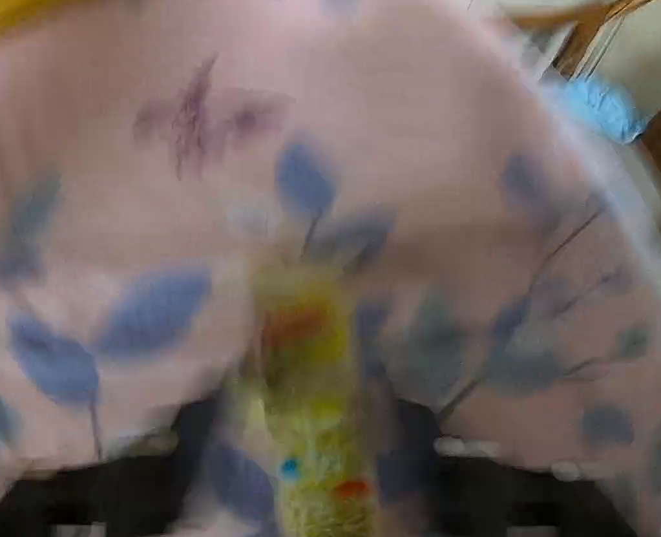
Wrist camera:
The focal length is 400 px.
Depth comparison of the spot at (75, 348) and the spot at (348, 238): the farther is the spot at (348, 238).
Depth comparison of the spot at (414, 25) and the spot at (313, 242): the farther is the spot at (414, 25).
Depth comparison of the spot at (41, 10) and the spot at (333, 242): the farther is the spot at (41, 10).
The spot at (605, 332) has a depth from the camera of 11.8 cm.
The vector from the spot at (41, 10) to the spot at (333, 242) has a length of 26.1 cm.
The segment joining the spot at (348, 238) and the spot at (75, 348) has a length of 8.8 cm.
The distance of the spot at (414, 25) from the spot at (605, 332) is about 17.7 cm.
